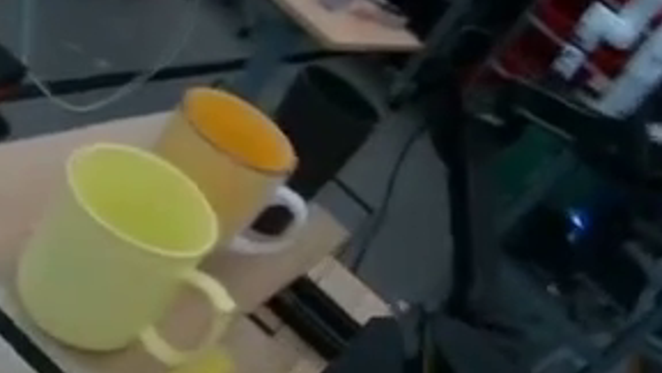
- Answer right or left: where is the black cup relative to the yellow mug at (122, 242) in the photo? Return JSON.
- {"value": "right"}
- Getting the handle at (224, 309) to the yellow mug means moving it which way on screen, right or left? Return JSON.
- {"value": "left"}
- If the robot picked up the black cup and carried it to the yellow mug, would that object end up farther from the camera or closer to it than where it started? Return JSON.
- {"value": "closer"}
- Looking at the gripper camera image, is the yellow mug wider than 2 in? Return JSON.
- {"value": true}
- Considering only the vertical axis of the image, is the handle down or up from the black cup? Return JSON.
- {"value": "down"}
